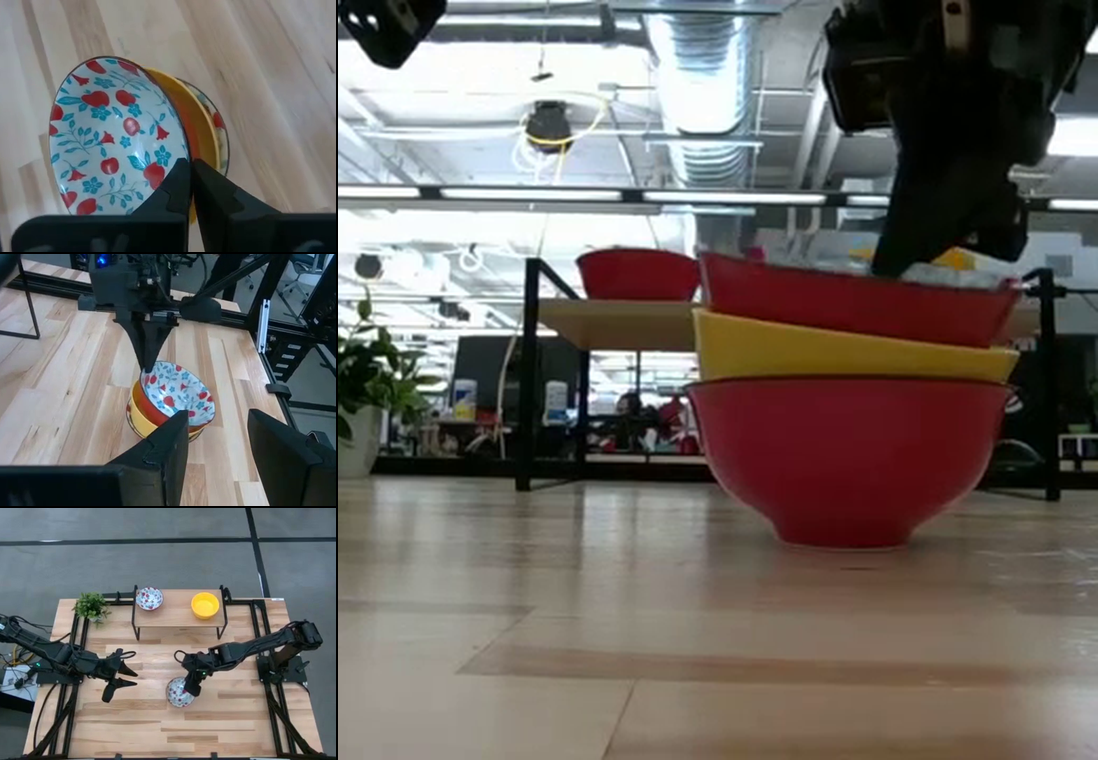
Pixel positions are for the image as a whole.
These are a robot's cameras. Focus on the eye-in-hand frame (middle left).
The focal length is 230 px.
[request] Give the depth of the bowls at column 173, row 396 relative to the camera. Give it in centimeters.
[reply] ~37.1 centimeters.
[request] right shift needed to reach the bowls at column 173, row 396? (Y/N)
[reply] N.
